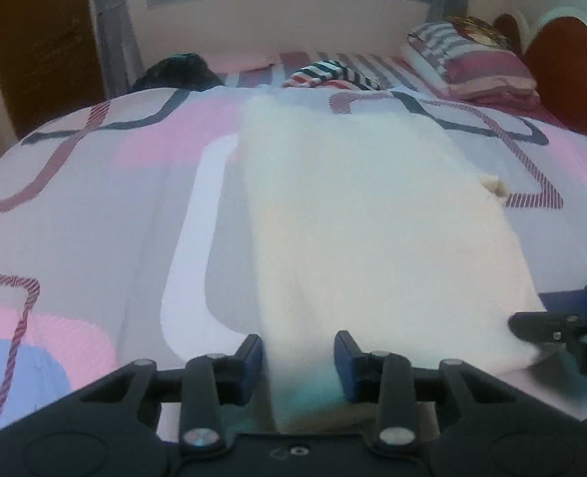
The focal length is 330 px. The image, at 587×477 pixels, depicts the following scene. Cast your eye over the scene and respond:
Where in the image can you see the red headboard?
(577, 68)

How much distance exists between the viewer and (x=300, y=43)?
161.1 centimetres

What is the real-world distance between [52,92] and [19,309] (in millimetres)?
2075

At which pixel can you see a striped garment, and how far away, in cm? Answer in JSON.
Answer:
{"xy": [331, 77], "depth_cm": 82.5}

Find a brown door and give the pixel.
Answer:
[41, 41]

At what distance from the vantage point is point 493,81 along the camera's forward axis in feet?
3.65

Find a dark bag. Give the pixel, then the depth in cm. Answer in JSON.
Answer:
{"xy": [180, 70], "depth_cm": 72.2}

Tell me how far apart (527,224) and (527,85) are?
1.36 m

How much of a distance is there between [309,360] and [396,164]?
0.16m

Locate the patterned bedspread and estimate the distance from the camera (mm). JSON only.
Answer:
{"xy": [86, 229], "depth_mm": 217}

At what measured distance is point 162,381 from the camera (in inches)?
3.41

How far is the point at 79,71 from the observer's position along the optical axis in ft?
4.72

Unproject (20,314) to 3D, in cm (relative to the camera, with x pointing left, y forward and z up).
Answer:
(18.0, 15.8, -4.5)

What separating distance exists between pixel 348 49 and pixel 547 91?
111.7 cm

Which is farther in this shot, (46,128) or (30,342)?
(46,128)

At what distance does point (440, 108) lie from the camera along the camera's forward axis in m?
0.41

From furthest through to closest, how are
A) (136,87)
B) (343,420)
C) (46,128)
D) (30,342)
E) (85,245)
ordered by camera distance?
(136,87) > (46,128) > (85,245) > (30,342) > (343,420)

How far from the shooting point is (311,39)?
160.3 cm

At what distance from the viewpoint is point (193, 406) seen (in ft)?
0.23

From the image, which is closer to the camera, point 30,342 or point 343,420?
point 343,420

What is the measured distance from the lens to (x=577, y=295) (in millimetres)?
182

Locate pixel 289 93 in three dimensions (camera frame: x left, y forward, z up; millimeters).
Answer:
(6, 416, 195)

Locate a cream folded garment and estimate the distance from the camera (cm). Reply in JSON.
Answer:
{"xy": [363, 229], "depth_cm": 19.2}
